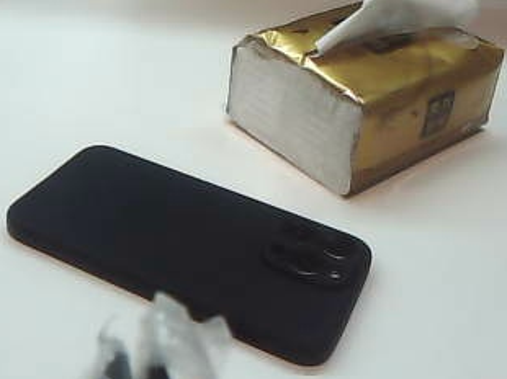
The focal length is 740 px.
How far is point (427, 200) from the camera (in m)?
0.401
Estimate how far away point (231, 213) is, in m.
0.361
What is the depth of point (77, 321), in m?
0.306
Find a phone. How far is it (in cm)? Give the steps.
Pixel: (190, 250)
Endpoints: (43, 180), (351, 312)
Size in the image = √((351 - 43)² + (312 - 180)²) = 335 px
Actual size ≈ 16.2 cm
Depth = focal length × actual size / size in the image = 740 × 16.2 / 335 = 35.8 cm
